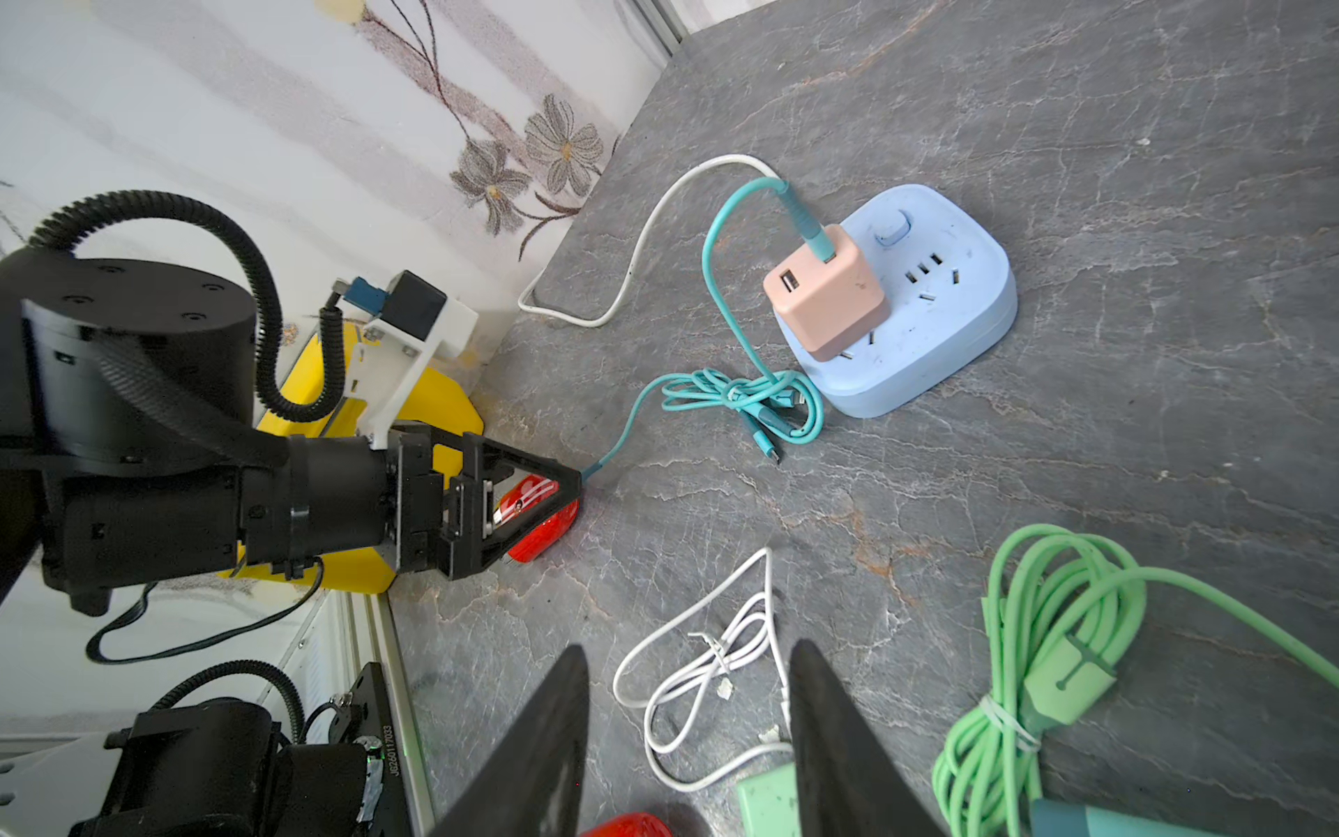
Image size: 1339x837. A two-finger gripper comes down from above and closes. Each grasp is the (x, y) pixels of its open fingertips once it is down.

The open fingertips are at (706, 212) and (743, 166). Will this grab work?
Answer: No

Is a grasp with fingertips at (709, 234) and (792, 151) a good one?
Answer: No

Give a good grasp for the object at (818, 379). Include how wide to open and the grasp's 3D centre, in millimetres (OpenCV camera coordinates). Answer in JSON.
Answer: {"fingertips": [[775, 260], [824, 204]], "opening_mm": 27, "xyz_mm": [49, -65, 192]}

